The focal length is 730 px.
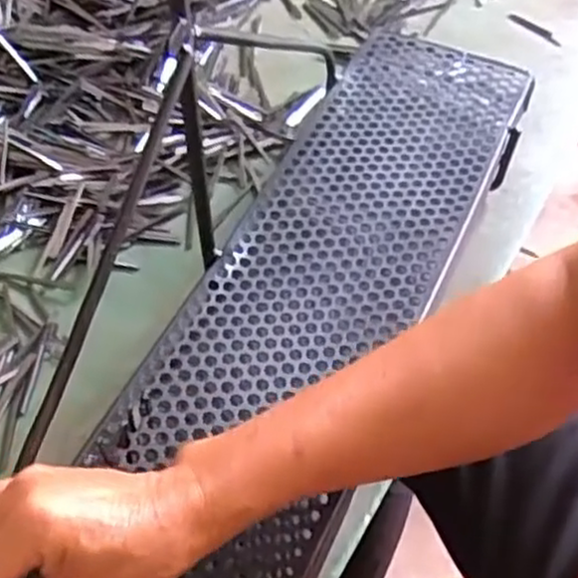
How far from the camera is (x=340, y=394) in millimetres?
351

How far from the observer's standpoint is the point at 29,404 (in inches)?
19.70

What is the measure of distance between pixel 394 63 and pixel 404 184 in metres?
0.150

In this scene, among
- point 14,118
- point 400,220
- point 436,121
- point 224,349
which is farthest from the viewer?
point 14,118

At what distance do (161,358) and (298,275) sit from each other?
4.40 inches

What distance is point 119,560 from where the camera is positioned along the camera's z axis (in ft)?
0.963

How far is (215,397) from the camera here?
42.9cm

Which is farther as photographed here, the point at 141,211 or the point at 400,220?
the point at 141,211

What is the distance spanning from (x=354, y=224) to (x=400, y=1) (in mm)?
401

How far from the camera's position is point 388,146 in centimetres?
58.3

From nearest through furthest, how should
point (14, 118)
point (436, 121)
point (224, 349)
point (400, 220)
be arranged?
1. point (224, 349)
2. point (400, 220)
3. point (436, 121)
4. point (14, 118)

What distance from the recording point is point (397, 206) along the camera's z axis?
1.768 ft

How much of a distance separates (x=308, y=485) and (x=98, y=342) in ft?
0.866

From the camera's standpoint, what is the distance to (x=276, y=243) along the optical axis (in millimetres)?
513

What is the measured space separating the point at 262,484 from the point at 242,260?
0.207 metres

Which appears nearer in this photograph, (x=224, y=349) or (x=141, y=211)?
(x=224, y=349)

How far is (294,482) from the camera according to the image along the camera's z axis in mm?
327

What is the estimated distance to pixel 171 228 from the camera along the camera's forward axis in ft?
1.982

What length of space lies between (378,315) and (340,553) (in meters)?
0.153

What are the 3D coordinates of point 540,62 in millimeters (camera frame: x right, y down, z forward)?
(254, -226, 780)

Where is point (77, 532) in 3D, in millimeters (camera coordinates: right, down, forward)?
(-86, 99, 287)

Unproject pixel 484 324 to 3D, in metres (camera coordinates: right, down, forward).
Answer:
(0.093, 0.018, 0.348)

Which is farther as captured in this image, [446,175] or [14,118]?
[14,118]
